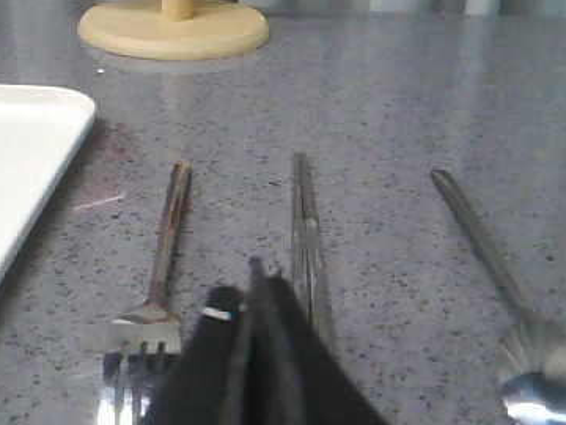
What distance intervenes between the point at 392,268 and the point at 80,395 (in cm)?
13.2

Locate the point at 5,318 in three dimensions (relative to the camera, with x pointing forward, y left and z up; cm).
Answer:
(27.0, 9.6, -3.7)

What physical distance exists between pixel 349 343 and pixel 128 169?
0.161 meters

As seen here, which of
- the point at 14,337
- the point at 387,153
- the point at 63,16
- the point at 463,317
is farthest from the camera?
the point at 63,16

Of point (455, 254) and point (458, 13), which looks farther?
point (458, 13)

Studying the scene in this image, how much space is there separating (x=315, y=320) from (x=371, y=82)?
10.87 inches

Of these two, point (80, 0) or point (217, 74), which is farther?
point (80, 0)

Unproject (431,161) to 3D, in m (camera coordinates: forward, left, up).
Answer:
(0.409, -0.077, 0.027)

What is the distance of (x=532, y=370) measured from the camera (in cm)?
25.7

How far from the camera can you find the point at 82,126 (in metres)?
0.390

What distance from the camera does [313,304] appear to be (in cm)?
28.6

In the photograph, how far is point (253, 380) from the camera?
0.304ft

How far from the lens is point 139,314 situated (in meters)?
0.265

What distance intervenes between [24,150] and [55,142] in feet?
0.056

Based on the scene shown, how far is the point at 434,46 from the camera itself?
1.991 feet

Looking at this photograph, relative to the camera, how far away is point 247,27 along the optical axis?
22.79 inches

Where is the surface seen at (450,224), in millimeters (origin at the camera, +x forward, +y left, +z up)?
(350, -74, -5)

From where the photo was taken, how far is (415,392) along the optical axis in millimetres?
252

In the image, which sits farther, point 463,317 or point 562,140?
point 562,140

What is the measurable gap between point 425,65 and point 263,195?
245 mm

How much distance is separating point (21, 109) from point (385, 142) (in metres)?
0.206

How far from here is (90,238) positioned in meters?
0.320

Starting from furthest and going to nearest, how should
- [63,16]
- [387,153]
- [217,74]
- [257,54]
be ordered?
[63,16] > [257,54] > [217,74] > [387,153]
